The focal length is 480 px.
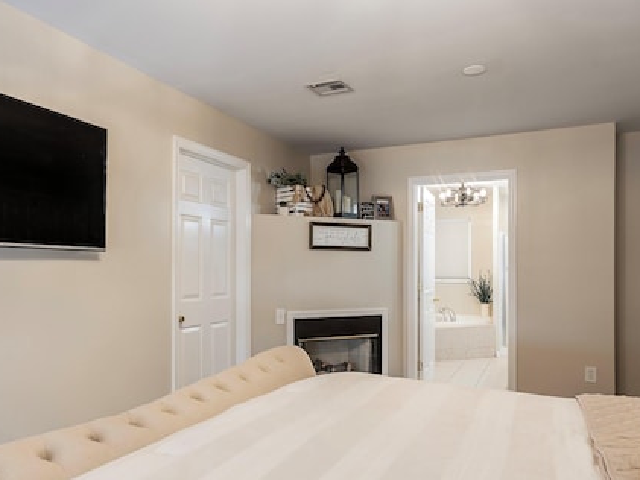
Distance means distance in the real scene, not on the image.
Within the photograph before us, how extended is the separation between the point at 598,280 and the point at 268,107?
2.83m

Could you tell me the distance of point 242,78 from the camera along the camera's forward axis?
9.62 ft

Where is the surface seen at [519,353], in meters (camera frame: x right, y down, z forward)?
(1.62, 0.93, 3.99)

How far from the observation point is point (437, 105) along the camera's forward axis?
3426mm

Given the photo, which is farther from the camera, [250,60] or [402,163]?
[402,163]

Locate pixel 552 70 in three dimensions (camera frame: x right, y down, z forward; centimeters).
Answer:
(130, -94, 286)

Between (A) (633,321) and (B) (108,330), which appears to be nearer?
(B) (108,330)

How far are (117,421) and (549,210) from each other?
3.71m

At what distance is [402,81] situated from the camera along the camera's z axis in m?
2.99

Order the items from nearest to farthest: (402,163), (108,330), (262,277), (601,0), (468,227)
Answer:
1. (601,0)
2. (108,330)
3. (262,277)
4. (402,163)
5. (468,227)

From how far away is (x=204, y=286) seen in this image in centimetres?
341

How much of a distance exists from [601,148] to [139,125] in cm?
338

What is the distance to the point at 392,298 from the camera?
4312mm

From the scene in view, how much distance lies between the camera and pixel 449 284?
24.5 ft

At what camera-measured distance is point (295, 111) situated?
3.54 metres

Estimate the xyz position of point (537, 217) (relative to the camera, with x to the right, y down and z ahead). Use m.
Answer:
(1.74, -0.17, 4.01)

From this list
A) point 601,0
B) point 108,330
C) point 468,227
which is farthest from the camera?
point 468,227

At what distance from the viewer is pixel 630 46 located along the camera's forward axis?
2.58 m

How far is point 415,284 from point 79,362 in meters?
2.91

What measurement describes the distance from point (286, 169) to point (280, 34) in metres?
2.08

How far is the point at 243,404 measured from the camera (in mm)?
1501

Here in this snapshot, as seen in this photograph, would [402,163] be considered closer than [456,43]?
No

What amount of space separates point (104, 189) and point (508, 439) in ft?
7.04
